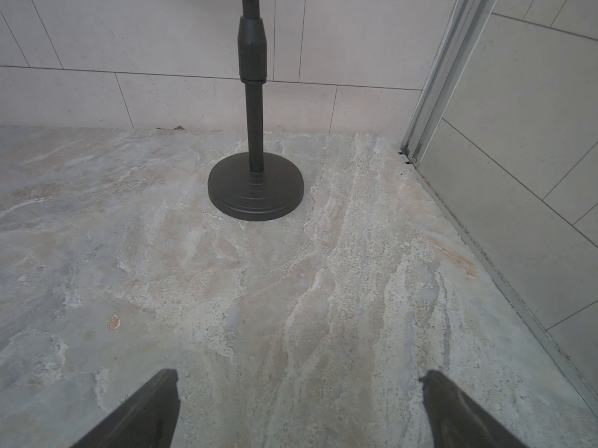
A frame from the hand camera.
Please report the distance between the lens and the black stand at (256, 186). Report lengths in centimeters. 29.6 centimeters
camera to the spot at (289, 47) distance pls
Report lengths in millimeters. 357 millimeters
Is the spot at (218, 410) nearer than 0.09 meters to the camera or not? no
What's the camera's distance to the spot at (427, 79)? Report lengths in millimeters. 404 millimeters
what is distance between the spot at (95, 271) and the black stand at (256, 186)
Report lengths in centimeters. 17.0 centimeters
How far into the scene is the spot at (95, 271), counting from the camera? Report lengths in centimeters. 21.6 centimeters
